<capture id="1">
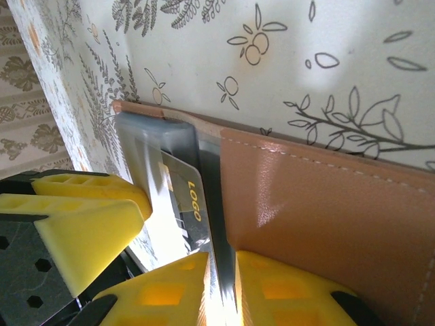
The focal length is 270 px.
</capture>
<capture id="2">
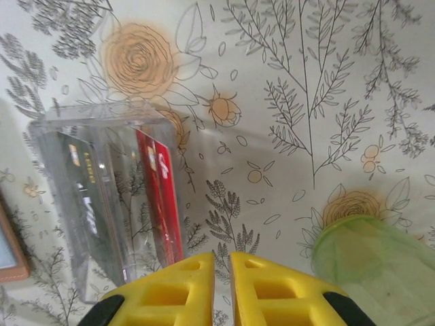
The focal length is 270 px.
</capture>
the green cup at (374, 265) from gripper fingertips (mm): 96
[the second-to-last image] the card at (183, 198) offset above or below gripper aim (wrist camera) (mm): 16 up
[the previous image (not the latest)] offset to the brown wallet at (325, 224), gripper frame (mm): 24 right, 32 up, 19 back
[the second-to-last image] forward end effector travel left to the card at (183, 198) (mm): 18
